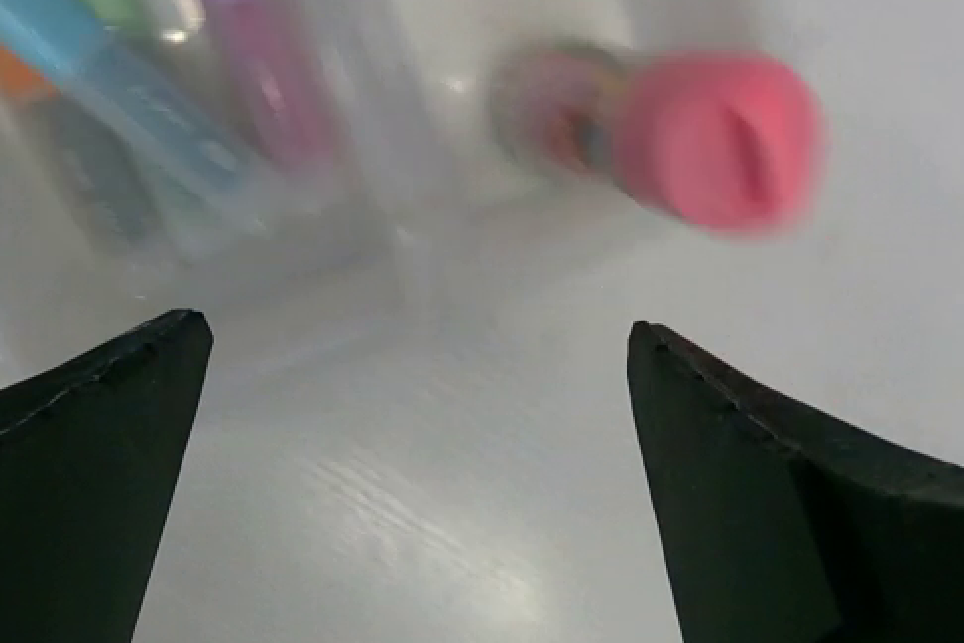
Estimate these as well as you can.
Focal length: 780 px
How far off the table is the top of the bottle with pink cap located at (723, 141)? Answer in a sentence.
Its top is 14 cm up.

